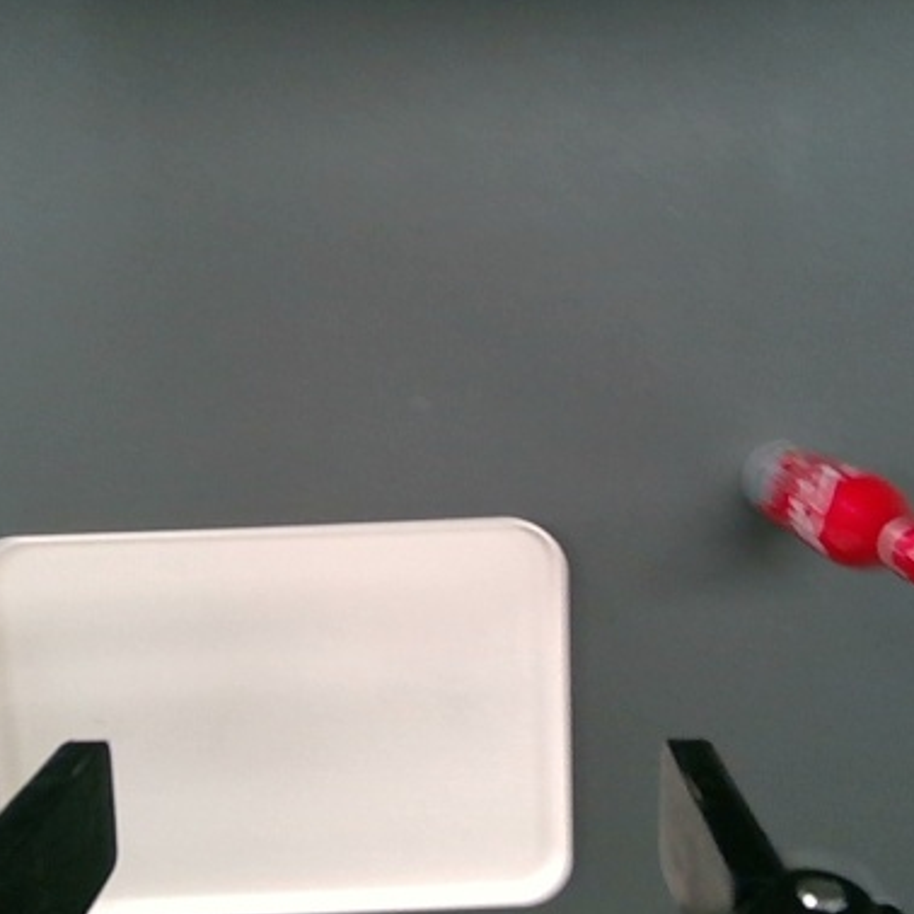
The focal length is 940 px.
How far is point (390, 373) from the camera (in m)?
0.587
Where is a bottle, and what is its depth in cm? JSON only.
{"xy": [837, 506], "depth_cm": 47.2}
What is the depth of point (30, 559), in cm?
59.8
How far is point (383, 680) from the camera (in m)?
0.610
